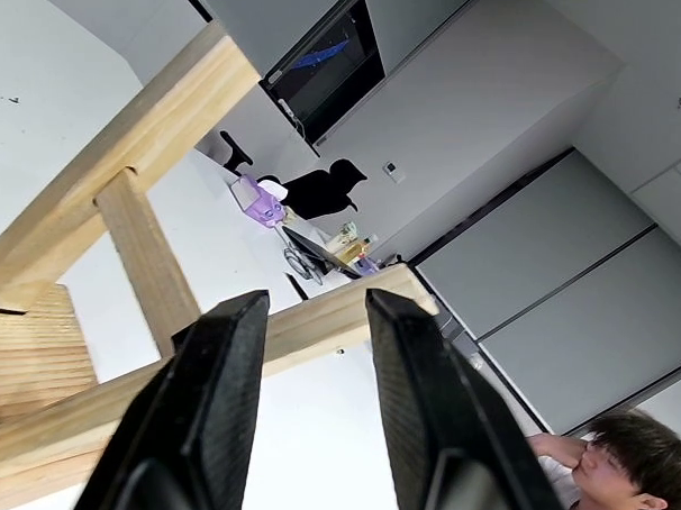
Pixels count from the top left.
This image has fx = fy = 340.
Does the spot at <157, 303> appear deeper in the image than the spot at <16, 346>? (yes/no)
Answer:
no
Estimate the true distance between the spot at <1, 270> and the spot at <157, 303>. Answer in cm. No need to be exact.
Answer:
11
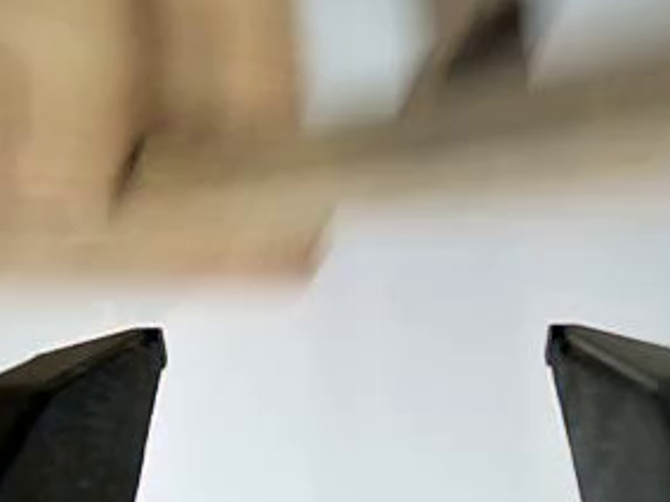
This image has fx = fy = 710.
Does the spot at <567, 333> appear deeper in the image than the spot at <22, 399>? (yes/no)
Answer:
yes
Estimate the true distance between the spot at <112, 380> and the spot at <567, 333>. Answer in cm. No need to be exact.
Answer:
6
